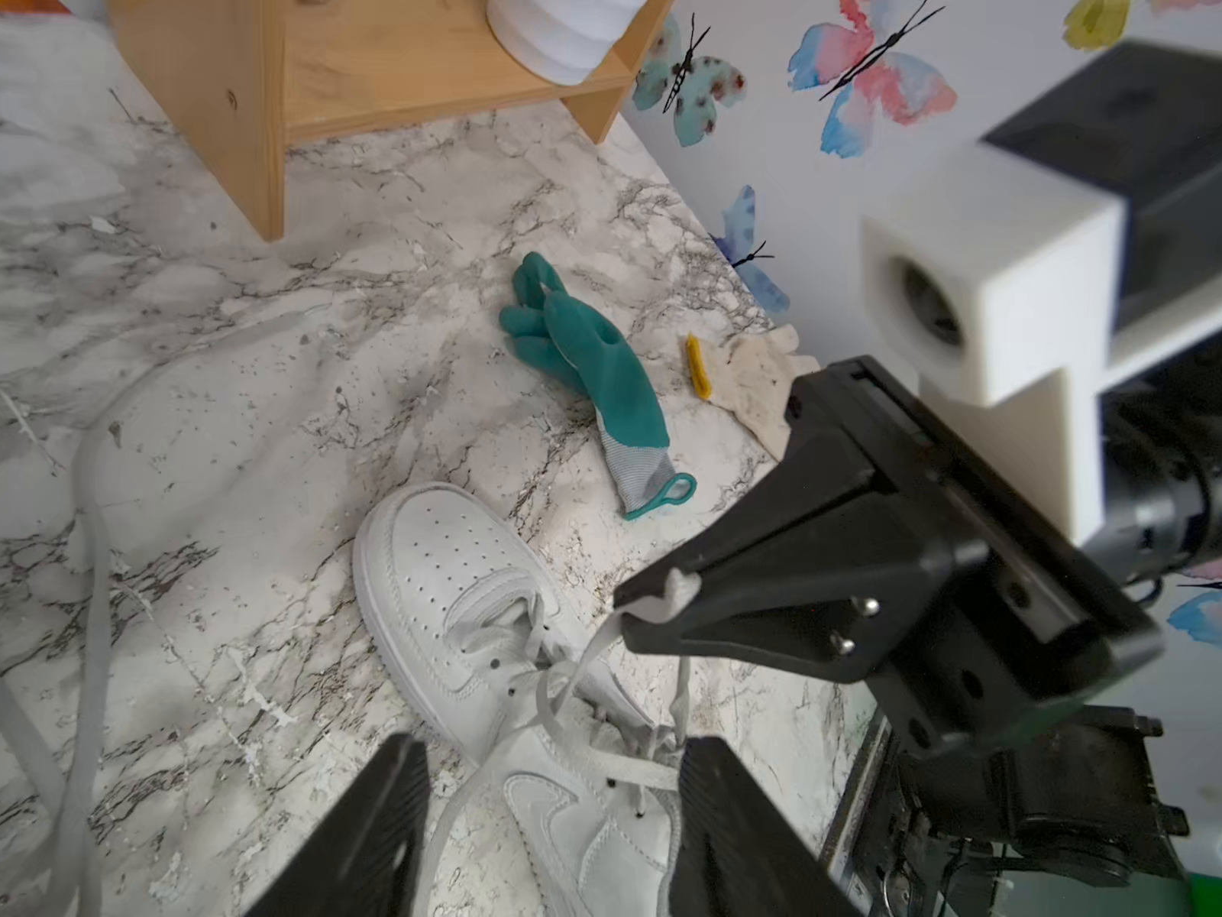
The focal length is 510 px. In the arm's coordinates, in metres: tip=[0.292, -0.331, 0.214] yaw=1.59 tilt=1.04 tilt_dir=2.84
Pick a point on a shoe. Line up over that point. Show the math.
Shoe: pixel (477, 632)
Where the gripper would land: (359, 760)
Gap right in the picture ~ 0.030 m
Gap up in the picture ~ 0.047 m
Picture right, in the arm's axes = (cos(yaw), sin(yaw)) = (cos(1.59), sin(1.59)) = (-0.019, 1.000)
Picture up, in the arm's axes = (-sin(yaw), cos(yaw)) = (-1.000, -0.019)
Move = gap right * picture right + gap up * picture up = 0.030 * (-0.019, 1.000) + 0.047 * (-1.000, -0.019) = (-0.048, 0.029) m
New position = tip + move = (0.292, -0.331) + (-0.048, 0.029) = (0.244, -0.302) m
Length of the move = sqrt((-0.048)**2 + 0.029**2) = 0.056 m
Lined up already (within 0.02 m)? 0.056 >= 0.02, so no
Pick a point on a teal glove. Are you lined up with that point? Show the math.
Teal glove: pixel (569, 341)
Where the gripper would land: (359, 760)
Gap right in the picture ~ 0.096 m
Gap up in the picture ~ 0.249 m
Picture right, in the arm's axes = (cos(yaw), sin(yaw)) = (cos(1.59), sin(1.59)) = (-0.019, 1.000)
Picture up, in the arm's axes = (-sin(yaw), cos(yaw)) = (-1.000, -0.019)
Move = gap right * picture right + gap up * picture up = 0.096 * (-0.019, 1.000) + 0.249 * (-1.000, -0.019) = (-0.251, 0.091) m
New position = tip + move = (0.292, -0.331) + (-0.251, 0.091) = (0.041, -0.240) m
Length of the move = sqrt((-0.251)**2 + 0.091**2) = 0.267 m
Lined up (within 0.02 m)? 0.267 >= 0.02, so no
